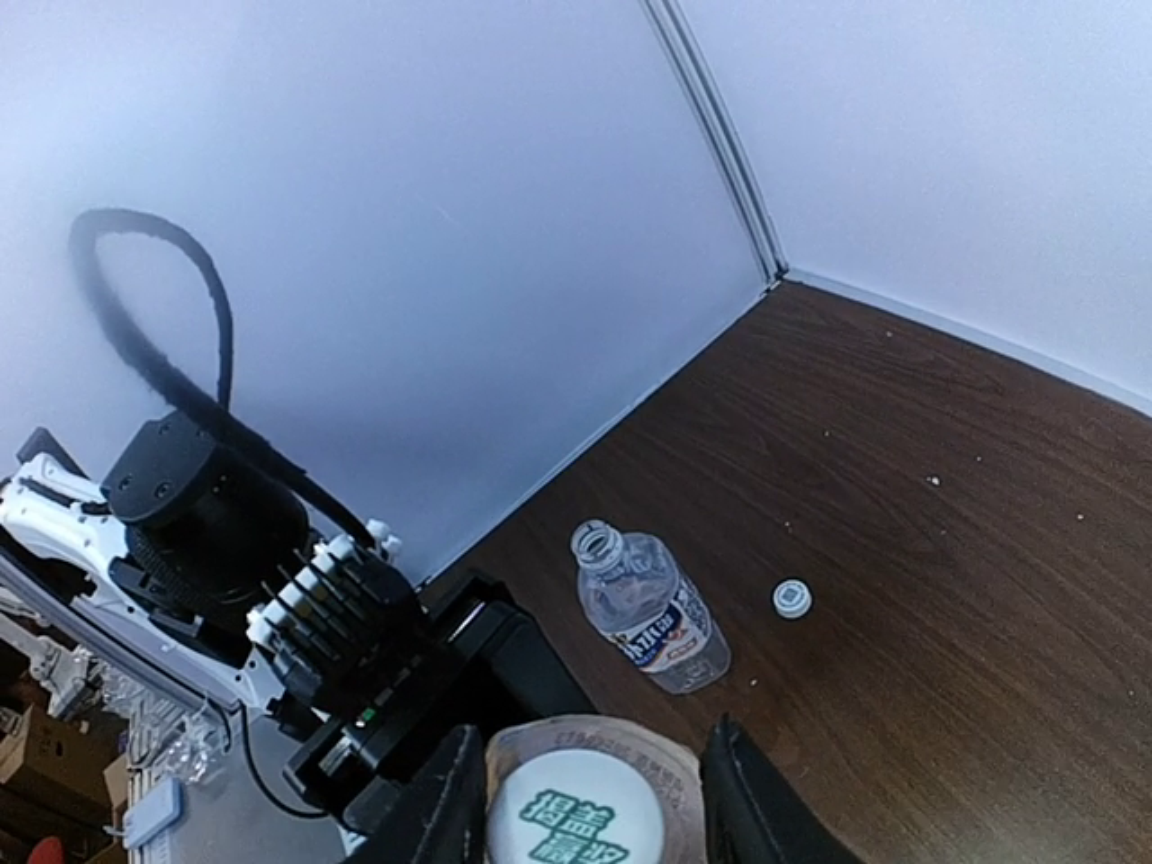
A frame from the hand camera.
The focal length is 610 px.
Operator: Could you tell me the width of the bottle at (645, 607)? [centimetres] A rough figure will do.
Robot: 6 cm
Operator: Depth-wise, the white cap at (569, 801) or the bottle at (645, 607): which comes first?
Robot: the white cap
